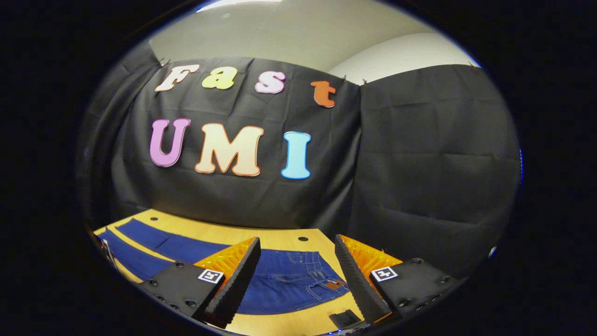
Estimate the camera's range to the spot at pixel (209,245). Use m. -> 0.473m
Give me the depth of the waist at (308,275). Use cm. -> 38.9cm
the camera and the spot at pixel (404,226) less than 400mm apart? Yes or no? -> no
